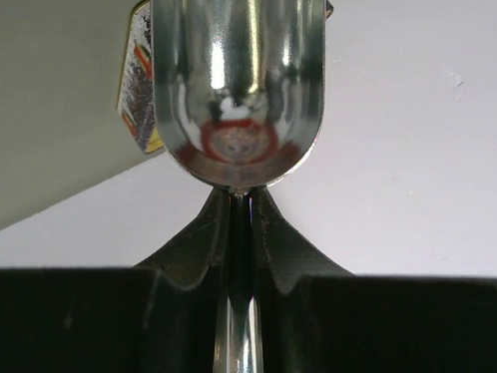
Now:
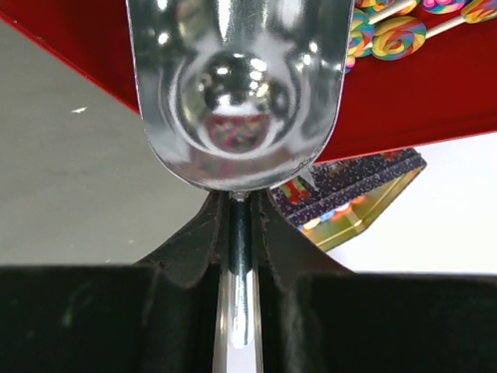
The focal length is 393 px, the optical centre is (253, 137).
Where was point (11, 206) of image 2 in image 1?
out of view
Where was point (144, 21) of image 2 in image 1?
moved
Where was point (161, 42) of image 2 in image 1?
moved
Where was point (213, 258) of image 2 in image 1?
on the gripper
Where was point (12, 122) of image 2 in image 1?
out of view
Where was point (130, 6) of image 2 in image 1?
moved
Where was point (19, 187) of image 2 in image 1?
out of view
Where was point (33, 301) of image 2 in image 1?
on the gripper
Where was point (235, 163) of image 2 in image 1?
moved
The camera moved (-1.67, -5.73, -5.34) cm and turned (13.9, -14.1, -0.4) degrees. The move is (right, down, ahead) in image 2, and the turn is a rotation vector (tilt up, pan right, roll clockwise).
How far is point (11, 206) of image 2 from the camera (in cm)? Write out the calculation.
Match in image 1: out of view, so can't triangulate
Depth ≈ 21.2 cm
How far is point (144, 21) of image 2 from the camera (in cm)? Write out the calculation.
Match in image 1: it moved, so can't triangulate
Depth ≈ 10.1 cm
